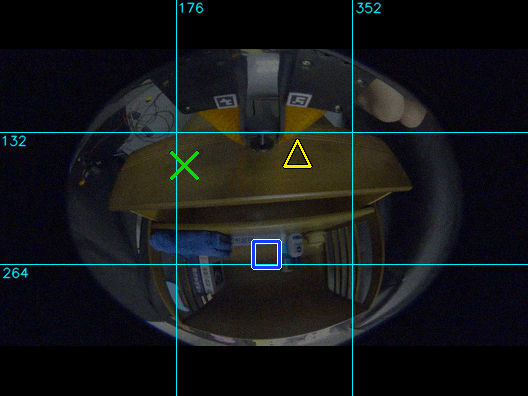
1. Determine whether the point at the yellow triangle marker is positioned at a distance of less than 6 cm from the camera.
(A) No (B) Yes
(A)
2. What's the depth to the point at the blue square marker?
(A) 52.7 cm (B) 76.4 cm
(A)
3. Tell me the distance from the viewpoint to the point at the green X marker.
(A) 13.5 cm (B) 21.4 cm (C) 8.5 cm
(A)
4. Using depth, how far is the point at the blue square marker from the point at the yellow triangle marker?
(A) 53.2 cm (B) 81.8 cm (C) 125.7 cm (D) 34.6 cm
(A)
